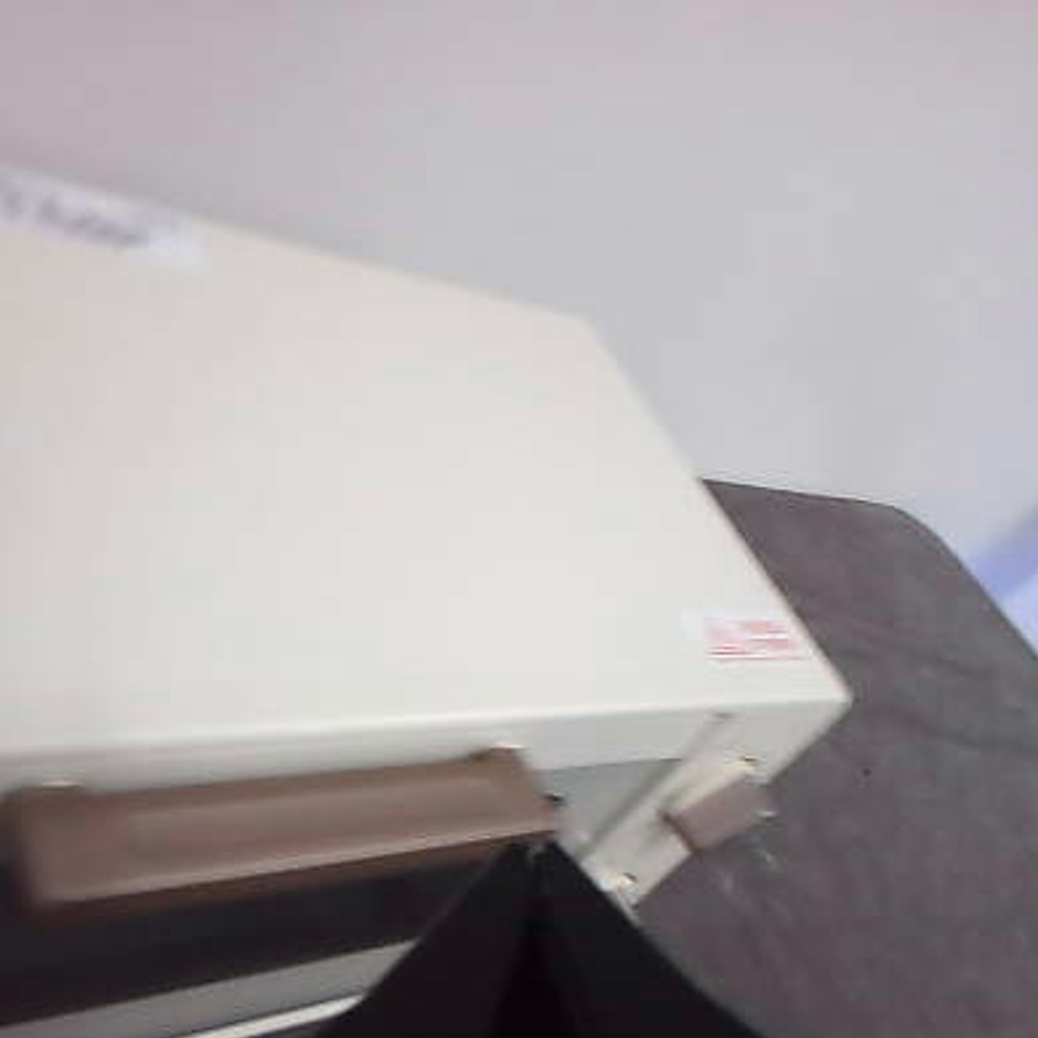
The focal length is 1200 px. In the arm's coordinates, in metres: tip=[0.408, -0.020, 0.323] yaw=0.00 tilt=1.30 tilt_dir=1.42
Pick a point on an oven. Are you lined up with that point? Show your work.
Oven: at (195, 509)
Going straight down, the gripper lands: below the image
Offset right in the image ~ -0.044 m
Offset up in the image ~ 0.173 m
Image right, in the arm's axes = (cos(yaw), sin(yaw)) = (cos(0.00), sin(0.00)) = (1.000, 0.000)
Image up, in the arm's axes = (-sin(yaw), cos(yaw)) = (0.000, 1.000)
Move = offset right * image right + offset up * image up = -0.044 * (1.000, 0.000) + 0.173 * (0.000, 1.000) = (-0.044, 0.173) m
Target = tip + move = (0.408, -0.020) + (-0.044, 0.173) = (0.364, 0.153) m
Distance to move = sqrt((-0.044)**2 + 0.173**2) = 0.179 m
Lined up (within 0.02 m)? 0.179 >= 0.02, so no
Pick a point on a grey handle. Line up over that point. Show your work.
Grey handle: at (275, 829)
Going straight down, the gripper lands: below the image
Offset right in the image ~ -0.004 m
Offset up in the image ~ 0.102 m
Image right, in the arm's axes = (cos(yaw), sin(yaw)) = (cos(0.00), sin(0.00)) = (1.000, 0.000)
Image up, in the arm's axes = (-sin(yaw), cos(yaw)) = (0.000, 1.000)
Move = offset right * image right + offset up * image up = -0.004 * (1.000, 0.000) + 0.102 * (0.000, 1.000) = (-0.004, 0.102) m
Target = tip + move = (0.408, -0.020) + (-0.004, 0.102) = (0.404, 0.082) m
Distance to move = sqrt((-0.004)**2 + 0.102**2) = 0.102 m
Lined up before the move (within 0.02 m)? 0.102 >= 0.02, so no
